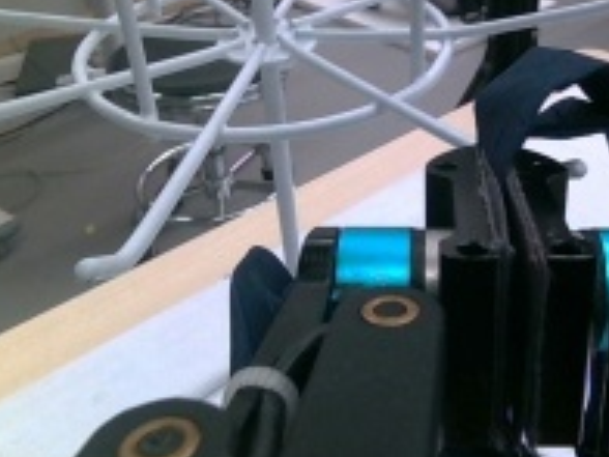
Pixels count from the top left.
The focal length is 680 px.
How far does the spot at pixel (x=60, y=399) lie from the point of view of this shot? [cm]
It's about 36.1cm away.
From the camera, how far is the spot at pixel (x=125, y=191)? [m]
It's about 1.701m away.
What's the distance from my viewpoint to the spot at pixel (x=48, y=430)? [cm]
Around 34.6cm.
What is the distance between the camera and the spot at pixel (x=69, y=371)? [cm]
It's roughly 37.5cm from the lens.
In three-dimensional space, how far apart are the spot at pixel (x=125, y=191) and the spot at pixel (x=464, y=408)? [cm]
Somewhere around 167.8cm.
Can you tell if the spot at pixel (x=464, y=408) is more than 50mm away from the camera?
Yes.
